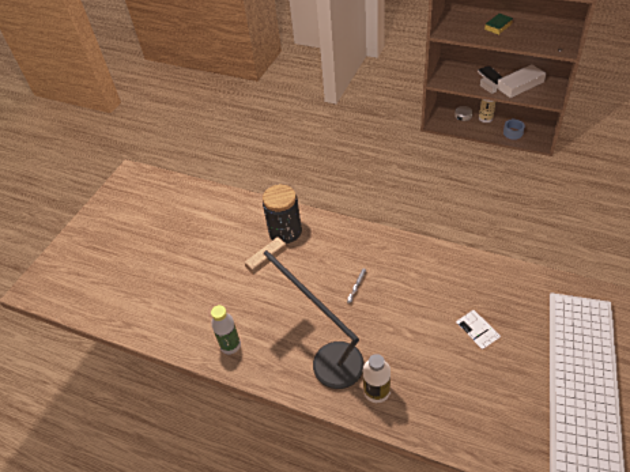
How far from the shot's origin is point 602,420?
1170 millimetres

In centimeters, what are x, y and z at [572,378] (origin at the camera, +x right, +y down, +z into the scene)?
(52.5, 29.2, 122.9)

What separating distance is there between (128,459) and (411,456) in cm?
123.2

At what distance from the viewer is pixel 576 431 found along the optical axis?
3.811 ft

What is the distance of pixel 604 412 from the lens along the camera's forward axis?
118.1 centimetres

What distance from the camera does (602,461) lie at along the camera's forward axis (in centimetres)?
111.9

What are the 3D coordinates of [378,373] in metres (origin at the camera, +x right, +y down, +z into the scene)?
(0.124, 0.266, 1.175)

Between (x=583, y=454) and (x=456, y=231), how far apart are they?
1515mm

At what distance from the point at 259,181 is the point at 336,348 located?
167.0cm

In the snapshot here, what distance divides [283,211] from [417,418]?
1.840ft

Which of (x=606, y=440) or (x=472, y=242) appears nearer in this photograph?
(x=606, y=440)

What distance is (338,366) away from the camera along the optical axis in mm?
1290

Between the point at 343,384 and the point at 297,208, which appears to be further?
the point at 297,208

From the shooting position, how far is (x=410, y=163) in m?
2.88

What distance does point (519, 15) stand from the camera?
2.65 metres

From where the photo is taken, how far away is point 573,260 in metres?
2.43

